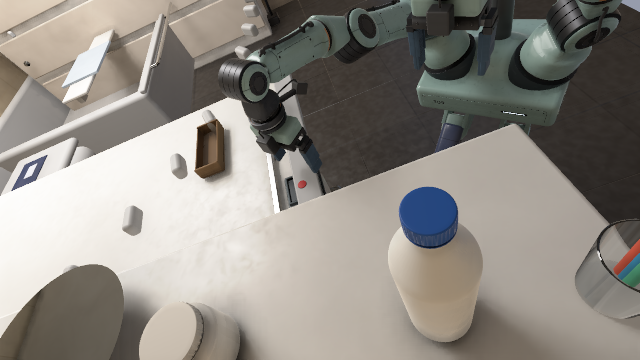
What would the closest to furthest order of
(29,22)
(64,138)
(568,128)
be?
1. (568,128)
2. (64,138)
3. (29,22)

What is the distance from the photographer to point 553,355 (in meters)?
0.322

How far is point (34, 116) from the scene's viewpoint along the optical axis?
2.915 meters

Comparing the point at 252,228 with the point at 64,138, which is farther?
the point at 64,138

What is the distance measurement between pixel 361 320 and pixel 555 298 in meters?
0.214

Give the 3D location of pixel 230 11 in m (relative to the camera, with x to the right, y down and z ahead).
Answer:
(-0.801, -1.507, 2.882)

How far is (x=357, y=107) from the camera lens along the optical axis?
2.182 m

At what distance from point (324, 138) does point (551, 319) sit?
1837mm

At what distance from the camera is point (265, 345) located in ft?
1.370

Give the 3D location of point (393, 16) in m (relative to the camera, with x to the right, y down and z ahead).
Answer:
(0.171, -0.380, 0.750)

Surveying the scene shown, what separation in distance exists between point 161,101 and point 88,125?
0.495 meters

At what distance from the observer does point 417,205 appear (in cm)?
19.7

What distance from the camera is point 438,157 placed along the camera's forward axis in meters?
0.496

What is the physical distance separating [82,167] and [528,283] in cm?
132.0

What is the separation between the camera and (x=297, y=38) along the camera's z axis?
22.76 inches

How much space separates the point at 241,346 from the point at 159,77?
7.870 ft

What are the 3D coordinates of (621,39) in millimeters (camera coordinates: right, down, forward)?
(1693, -789, 1810)

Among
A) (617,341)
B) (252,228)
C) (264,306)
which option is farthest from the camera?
(252,228)

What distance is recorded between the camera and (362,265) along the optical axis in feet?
1.434

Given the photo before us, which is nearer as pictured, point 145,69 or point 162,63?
point 145,69

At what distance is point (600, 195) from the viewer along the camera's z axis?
1.385 metres

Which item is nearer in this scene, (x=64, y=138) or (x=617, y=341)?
(x=617, y=341)

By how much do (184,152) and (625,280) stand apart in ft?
3.264
